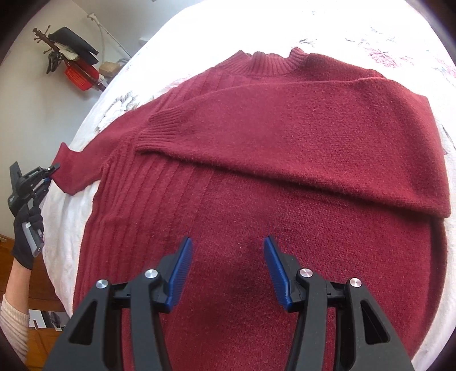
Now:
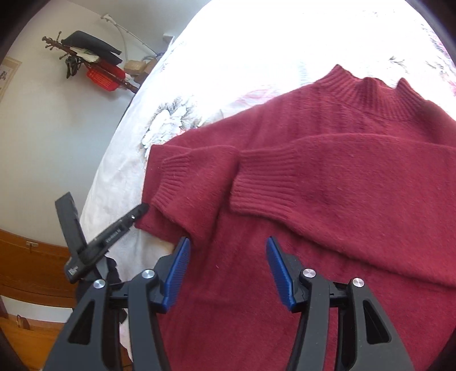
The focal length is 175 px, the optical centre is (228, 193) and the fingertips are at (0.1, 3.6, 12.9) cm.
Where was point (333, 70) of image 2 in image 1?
[234, 54]
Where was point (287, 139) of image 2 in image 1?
[181, 103]
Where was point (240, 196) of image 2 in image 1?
[141, 140]
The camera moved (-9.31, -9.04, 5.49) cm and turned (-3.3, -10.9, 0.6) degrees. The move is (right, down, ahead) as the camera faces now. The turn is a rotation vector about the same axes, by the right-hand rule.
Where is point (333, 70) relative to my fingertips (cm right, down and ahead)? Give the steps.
Match in image 1: (234, 54)
Lens distortion: too large to triangulate
Estimated depth ≈ 16.0 cm
Right of the camera ≈ 14.3 cm
Down from the camera ≈ -16.8 cm
Offset = (right, down, depth) - fingertips = (14.3, -16.8, 16.0) - (0.1, 3.6, 12.9) = (14.2, -20.4, 3.1) cm
Is that point where the fingertips would close? no
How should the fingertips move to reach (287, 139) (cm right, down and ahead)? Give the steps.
Match in image 1: (181, 103)
Lens distortion: too large to triangulate
Estimated depth ≈ 17.7 cm
Right of the camera ≈ 6.5 cm
Down from the camera ≈ -5.9 cm
Offset = (right, down, depth) - fingertips = (6.5, -5.9, 17.7) - (0.1, 3.6, 12.9) = (6.4, -9.5, 4.8) cm
Is that point where the fingertips would close? no
